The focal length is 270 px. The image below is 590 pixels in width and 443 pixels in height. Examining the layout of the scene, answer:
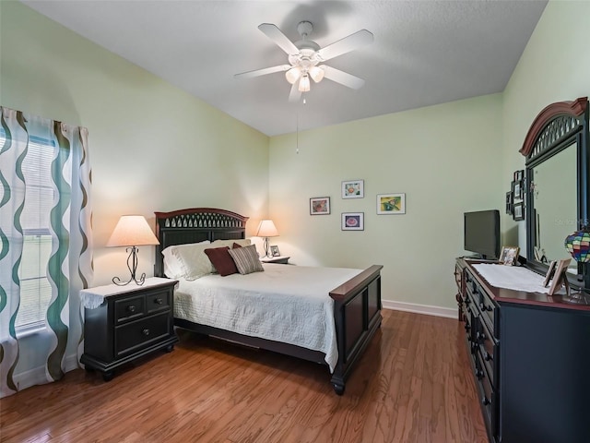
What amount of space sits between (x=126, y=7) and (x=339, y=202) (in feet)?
11.2

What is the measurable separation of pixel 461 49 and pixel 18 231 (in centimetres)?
403

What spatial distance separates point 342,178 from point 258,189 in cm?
150

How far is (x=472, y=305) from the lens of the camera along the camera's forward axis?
2.24 meters

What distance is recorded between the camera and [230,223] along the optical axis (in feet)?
13.6

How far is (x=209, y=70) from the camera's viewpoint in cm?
299

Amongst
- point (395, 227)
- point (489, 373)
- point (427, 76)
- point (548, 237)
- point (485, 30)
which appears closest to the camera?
point (489, 373)

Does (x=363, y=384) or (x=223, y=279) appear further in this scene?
(x=223, y=279)

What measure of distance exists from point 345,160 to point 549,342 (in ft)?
11.8

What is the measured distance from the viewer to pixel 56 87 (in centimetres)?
232

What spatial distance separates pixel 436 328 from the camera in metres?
3.33

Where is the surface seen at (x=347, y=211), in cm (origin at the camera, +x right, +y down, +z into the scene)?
(85, -16, 445)

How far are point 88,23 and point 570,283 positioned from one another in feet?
12.9

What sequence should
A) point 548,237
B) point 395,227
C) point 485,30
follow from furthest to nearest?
point 395,227
point 485,30
point 548,237

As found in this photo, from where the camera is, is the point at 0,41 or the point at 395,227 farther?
the point at 395,227

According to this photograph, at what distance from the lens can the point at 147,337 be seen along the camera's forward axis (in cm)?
252

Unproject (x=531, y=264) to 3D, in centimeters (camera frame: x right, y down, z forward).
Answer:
(187, 34, 216)

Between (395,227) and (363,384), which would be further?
(395,227)

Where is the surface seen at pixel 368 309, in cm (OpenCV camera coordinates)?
(75, 90, 281)

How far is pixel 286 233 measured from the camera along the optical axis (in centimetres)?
501

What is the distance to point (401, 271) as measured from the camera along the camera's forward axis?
13.3ft

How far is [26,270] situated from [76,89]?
5.23 ft

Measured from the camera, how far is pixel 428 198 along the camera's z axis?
389 cm
